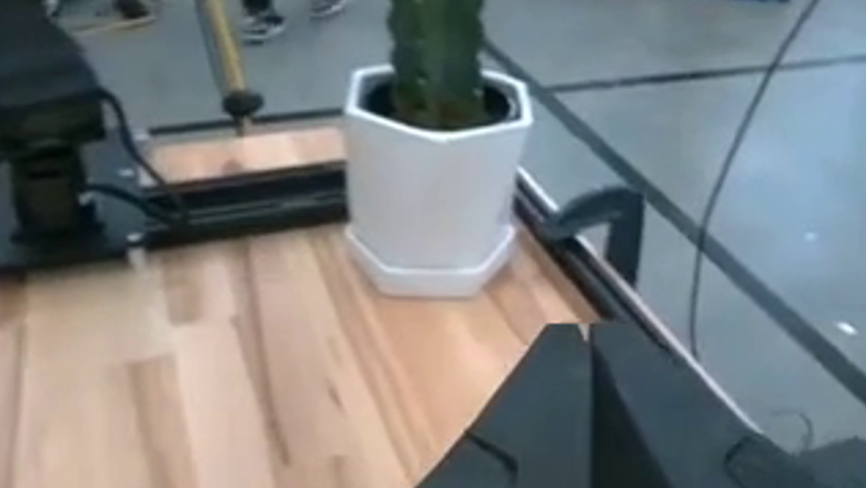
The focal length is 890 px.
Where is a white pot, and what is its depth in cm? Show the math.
Location: (431, 176)
Opposite edges: (348, 179), (515, 187)
Size in the image = √((515 − 348)² + (187 − 179)²) = 167 px
Real size ≈ 12.1 cm
Distance from the camera = focal length × real size / size in the image = 890 × 12.1 / 167 = 64.5 cm
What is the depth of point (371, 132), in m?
0.603
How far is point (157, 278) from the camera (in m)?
0.669
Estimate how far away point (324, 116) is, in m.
3.022
